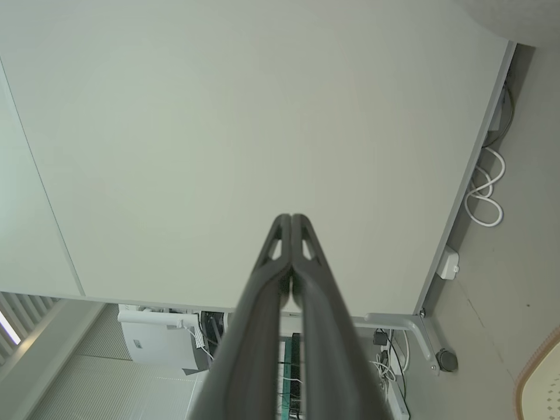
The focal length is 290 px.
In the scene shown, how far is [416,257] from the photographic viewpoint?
864 mm

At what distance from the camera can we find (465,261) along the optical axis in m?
0.82

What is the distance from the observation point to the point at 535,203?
1.877ft

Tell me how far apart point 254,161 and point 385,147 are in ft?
1.10

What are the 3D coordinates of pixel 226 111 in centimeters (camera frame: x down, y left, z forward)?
(-23.5, 12.9, 68.6)

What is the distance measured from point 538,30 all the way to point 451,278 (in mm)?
788

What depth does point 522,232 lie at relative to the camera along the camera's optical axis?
1.996 feet

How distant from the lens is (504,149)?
26.55 inches

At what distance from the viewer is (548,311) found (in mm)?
525

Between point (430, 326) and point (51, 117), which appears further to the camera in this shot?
point (430, 326)

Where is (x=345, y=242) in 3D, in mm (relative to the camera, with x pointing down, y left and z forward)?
(99, -195, 852)

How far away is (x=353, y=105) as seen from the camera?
658 mm

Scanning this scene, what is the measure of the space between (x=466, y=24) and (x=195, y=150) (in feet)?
2.22

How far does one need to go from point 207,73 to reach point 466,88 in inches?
23.30

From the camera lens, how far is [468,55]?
1.930 feet

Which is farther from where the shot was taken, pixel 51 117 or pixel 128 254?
pixel 128 254

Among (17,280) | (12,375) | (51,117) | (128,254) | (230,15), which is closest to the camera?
(230,15)

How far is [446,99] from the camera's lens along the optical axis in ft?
2.08

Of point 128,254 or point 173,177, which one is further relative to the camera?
point 128,254

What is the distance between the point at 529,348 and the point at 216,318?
107.1cm

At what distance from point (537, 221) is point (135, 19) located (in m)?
0.96

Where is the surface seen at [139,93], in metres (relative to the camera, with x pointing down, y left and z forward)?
(-0.273, 0.331, 0.676)

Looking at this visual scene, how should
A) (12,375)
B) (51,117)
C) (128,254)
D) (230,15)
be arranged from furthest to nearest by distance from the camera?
(12,375) > (128,254) > (51,117) > (230,15)
